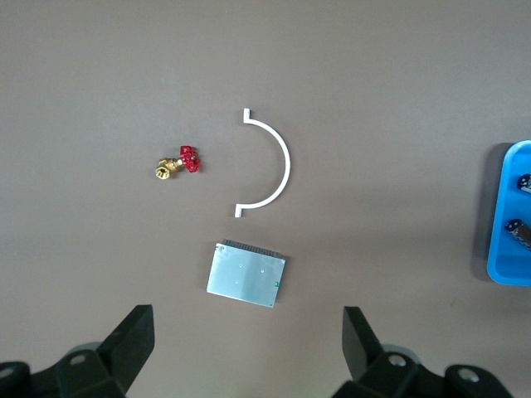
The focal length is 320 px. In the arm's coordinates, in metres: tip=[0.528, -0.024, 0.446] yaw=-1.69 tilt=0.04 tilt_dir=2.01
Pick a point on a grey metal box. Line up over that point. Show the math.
Grey metal box: pixel (246, 284)
Spot straight below the gripper: (271, 208)
Error right in the image ≈ -0.049 m
Error up in the image ≈ -0.138 m
Image right, in the arm's axes = (cos(yaw), sin(yaw)) = (cos(-1.69), sin(-1.69)) = (-0.119, -0.993)
Image up, in the arm's axes = (-sin(yaw), cos(yaw)) = (0.993, -0.119)
Move = error right · image right + error up · image up = -0.049 · (-0.119, -0.993) + (-0.138) · (0.993, -0.119) = (-0.131, 0.065) m
Goal = tip + move = (0.528, -0.024) + (-0.131, 0.065) = (0.397, 0.041) m
Distance to move = √((-0.131)² + 0.065²) = 0.146 m
Lined up before the move (within 0.02 m)? 0.146 ≥ 0.02, so no
